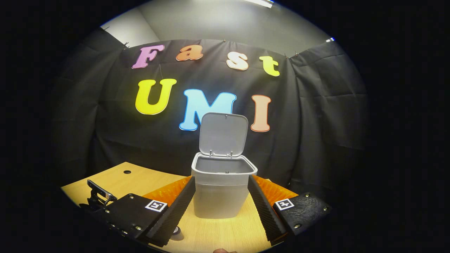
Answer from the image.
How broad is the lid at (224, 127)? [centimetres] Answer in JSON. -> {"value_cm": 19.0}
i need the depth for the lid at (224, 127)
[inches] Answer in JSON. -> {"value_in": 17.5}
